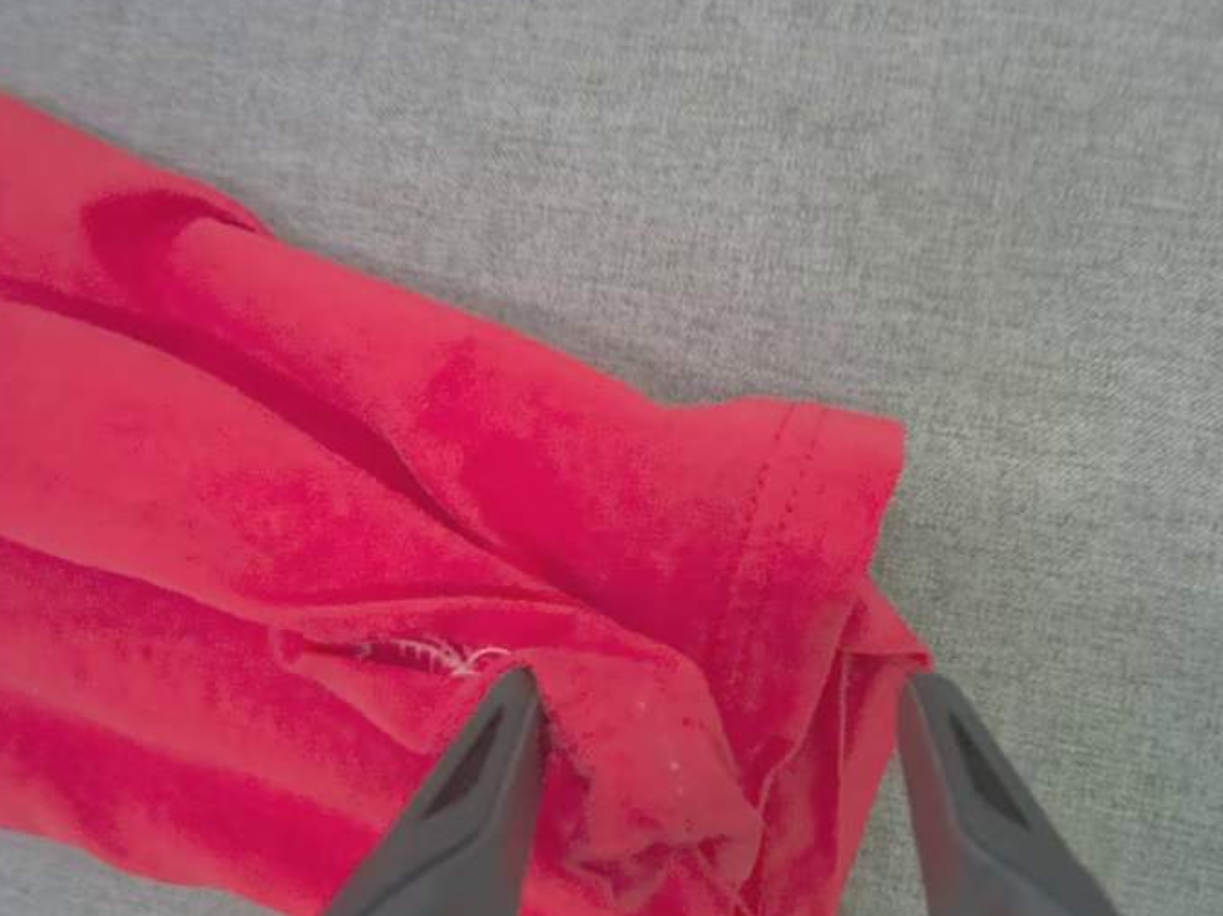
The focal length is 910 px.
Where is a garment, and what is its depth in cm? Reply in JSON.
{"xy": [205, 672], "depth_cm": 15.5}
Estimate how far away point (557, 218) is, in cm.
15.6
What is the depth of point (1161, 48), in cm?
14.7
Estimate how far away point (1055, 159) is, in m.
0.147
